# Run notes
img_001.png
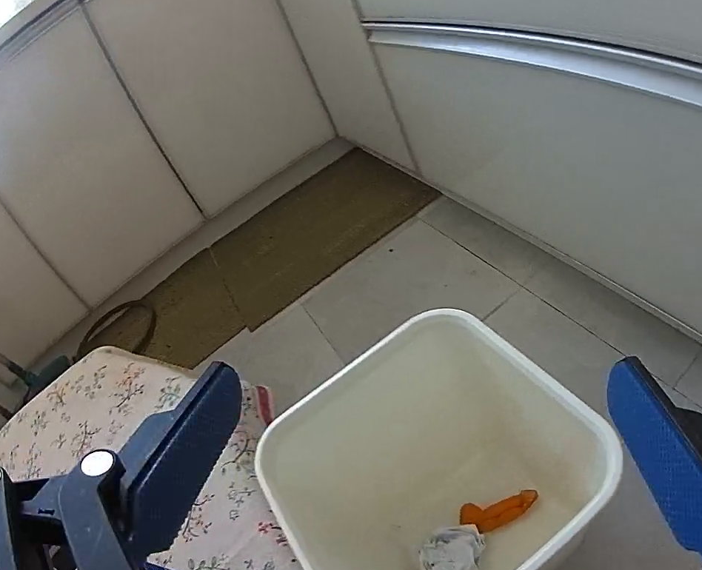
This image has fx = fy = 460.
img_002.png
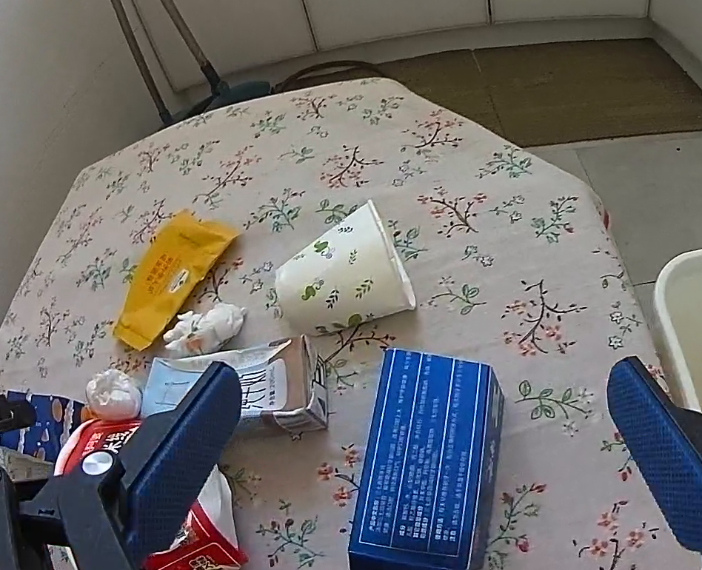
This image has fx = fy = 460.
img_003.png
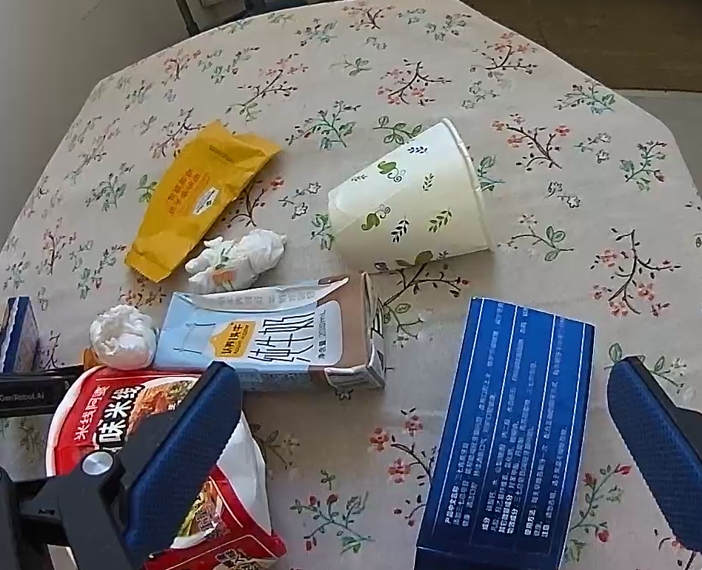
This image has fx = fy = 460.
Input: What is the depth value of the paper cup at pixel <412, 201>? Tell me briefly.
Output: I'd say 23.0 cm.
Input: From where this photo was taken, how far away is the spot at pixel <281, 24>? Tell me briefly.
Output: The camera is 39.5 cm from the spot at pixel <281, 24>.
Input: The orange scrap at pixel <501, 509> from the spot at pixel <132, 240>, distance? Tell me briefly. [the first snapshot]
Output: It comes to 98.3 cm.
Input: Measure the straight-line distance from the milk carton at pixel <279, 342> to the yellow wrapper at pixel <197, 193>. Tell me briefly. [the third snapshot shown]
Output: Roughly 14.9 cm.
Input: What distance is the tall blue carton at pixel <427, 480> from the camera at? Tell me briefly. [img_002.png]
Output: About 19.6 cm.
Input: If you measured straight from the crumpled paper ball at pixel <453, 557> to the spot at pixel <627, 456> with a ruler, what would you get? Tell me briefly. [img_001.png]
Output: About 23.8 cm apart.
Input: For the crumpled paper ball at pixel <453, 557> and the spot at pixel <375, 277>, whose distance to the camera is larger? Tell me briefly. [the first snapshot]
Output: My answer is the spot at pixel <375, 277>.
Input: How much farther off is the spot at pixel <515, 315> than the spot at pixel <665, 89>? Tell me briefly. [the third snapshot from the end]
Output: 38.6 cm, approximately.
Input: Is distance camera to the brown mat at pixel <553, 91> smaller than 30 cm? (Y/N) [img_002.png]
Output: N.
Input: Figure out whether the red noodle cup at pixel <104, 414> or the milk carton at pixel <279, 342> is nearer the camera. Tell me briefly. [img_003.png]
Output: The red noodle cup is nearer the lens.
